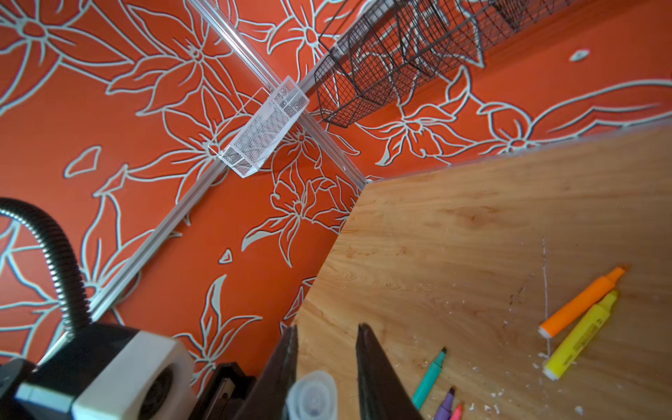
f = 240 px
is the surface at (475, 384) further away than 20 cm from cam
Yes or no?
Yes.

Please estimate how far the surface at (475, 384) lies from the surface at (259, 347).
58 cm.

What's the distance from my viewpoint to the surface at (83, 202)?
51 cm.

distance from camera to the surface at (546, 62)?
39 cm.

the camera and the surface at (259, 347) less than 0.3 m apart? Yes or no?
No.

